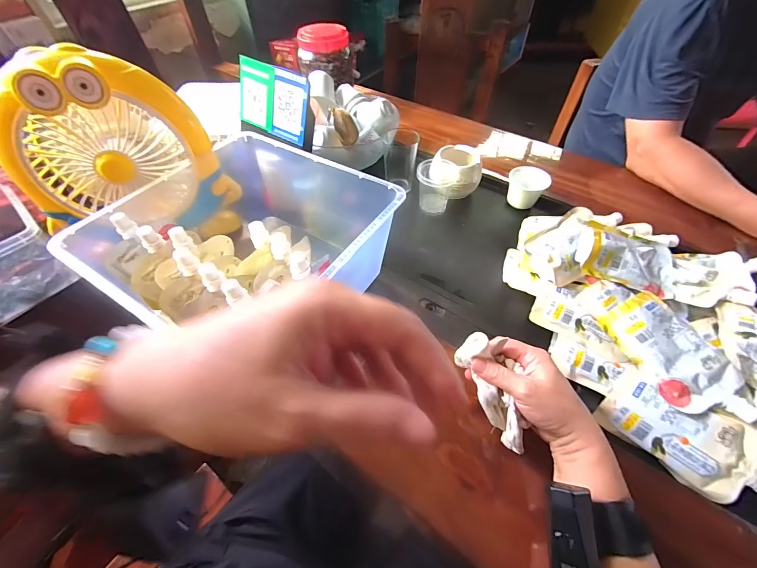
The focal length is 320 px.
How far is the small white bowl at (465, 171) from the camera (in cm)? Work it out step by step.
Edges: (458, 144), (458, 199)
Real size ≈ 10.7 cm
Size in the image = 199 - 144 = 55 px
Depth = focal length * real size / size in the image = 320 * 10.7 / 55 = 62.3 cm
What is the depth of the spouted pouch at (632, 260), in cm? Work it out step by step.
Edges: (581, 264), (672, 292)
Real size ≈ 13.1 cm
Size in the image = sqrt((672 - 581)^2 + (292 - 264)^2) = 95 px
Depth = focal length * real size / size in the image = 320 * 13.1 / 95 = 44.1 cm
